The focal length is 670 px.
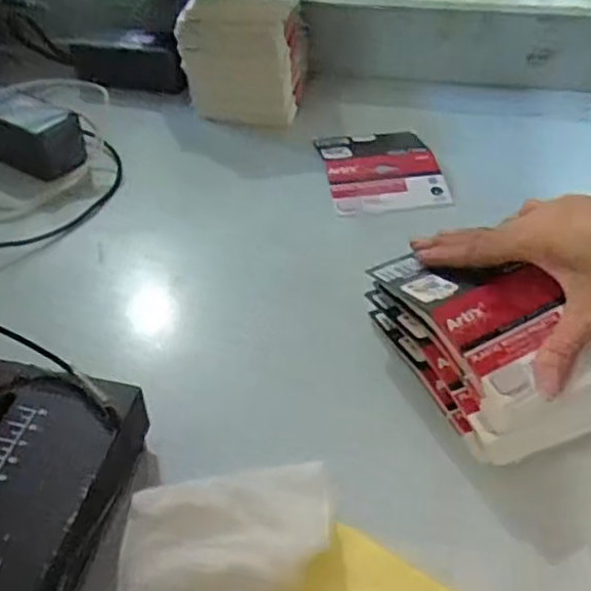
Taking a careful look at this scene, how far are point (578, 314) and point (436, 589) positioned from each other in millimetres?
155

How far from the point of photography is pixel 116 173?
0.62 metres

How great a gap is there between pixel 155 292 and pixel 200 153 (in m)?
0.20

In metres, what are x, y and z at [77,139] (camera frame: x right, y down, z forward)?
(-0.205, -0.147, 0.619)

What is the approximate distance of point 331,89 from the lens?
71.4 centimetres

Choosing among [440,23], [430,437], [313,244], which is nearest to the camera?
[430,437]

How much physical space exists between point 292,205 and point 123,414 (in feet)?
0.89

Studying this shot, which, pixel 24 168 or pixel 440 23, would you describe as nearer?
pixel 24 168

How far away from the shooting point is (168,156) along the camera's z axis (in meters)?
0.64

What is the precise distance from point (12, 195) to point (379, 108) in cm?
38.0

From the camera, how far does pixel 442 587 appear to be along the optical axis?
333 millimetres

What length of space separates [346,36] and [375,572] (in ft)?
1.81

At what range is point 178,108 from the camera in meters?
0.70

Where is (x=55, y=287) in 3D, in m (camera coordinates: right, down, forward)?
(-0.176, -0.006, 0.488)

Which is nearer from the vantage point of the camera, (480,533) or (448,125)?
(480,533)

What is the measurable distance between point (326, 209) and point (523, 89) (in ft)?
0.96

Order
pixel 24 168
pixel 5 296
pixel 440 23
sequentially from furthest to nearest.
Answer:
pixel 440 23, pixel 24 168, pixel 5 296

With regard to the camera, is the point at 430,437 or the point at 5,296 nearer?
the point at 430,437

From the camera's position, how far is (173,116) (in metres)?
0.69

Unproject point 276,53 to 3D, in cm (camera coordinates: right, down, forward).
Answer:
(-1.9, -23.6, 64.4)

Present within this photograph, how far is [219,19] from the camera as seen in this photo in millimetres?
613

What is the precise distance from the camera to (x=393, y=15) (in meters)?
0.69

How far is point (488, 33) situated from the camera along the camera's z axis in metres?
0.69
